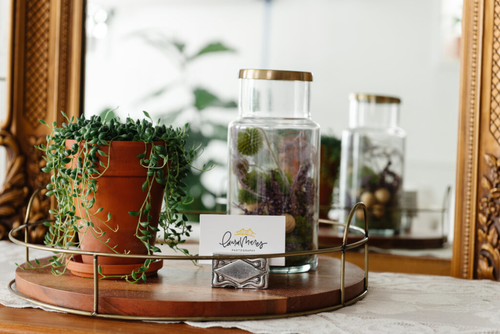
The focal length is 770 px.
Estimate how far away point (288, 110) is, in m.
0.922
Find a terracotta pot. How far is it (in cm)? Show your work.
Position in the image: (119, 203)
Opposite edges: (111, 264), (127, 142)
Apparent size = sqrt((127 - 111)^2 + (264 - 142)^2) = 123 px
Actual size ≈ 13.2 cm
Depth = focal length * actual size / apparent size = 770 * 13.2 / 123 = 82.6 cm
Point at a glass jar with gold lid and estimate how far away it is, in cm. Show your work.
Position in the image: (277, 158)
Opposite edges: (265, 70), (292, 272)
Apparent size = sqrt((292 - 265)^2 + (272 - 70)^2) = 204 px
Actual size ≈ 23.4 cm
Depth = focal length * actual size / apparent size = 770 * 23.4 / 204 = 88.3 cm
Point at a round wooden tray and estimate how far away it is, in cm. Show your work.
Position in the image: (193, 293)
Opposite edges: (18, 290), (363, 290)
Apparent size = 363 - 18 = 345 px
Actual size ≈ 35.6 cm
Depth = focal length * actual size / apparent size = 770 * 35.6 / 345 = 79.5 cm
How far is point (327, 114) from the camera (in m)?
1.168
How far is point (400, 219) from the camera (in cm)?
116.0
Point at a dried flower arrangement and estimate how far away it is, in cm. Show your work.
Position in the image: (278, 182)
Opposite edges: (255, 127), (310, 259)
Apparent size = sqrt((310 - 255)^2 + (259 - 127)^2) = 143 px
Actual size ≈ 16.4 cm
Depth = focal length * actual size / apparent size = 770 * 16.4 / 143 = 88.3 cm
